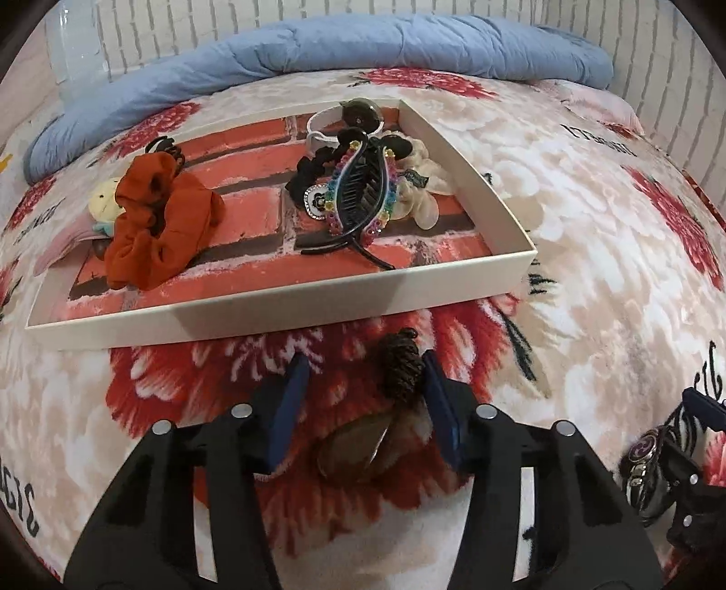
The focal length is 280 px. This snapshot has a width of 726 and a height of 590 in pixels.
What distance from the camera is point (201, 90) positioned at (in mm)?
448

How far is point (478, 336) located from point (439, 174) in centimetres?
11.7

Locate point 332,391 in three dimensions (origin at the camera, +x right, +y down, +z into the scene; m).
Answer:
(-0.013, 0.045, 0.117)

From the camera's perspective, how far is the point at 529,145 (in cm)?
25.0

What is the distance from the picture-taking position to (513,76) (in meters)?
0.508

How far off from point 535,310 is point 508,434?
9.9cm

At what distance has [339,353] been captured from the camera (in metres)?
0.128

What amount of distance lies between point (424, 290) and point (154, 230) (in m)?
0.163

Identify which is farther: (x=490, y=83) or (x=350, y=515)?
(x=490, y=83)

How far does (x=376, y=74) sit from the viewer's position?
46.1cm

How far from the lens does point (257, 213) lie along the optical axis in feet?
0.585

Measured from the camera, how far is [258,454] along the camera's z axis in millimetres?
64

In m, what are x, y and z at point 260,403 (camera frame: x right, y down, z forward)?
(-0.033, 0.037, 0.082)

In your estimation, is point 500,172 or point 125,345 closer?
point 125,345

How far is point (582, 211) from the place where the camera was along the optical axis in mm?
188

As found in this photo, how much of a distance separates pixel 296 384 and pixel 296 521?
59 mm

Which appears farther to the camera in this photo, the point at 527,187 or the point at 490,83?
the point at 490,83
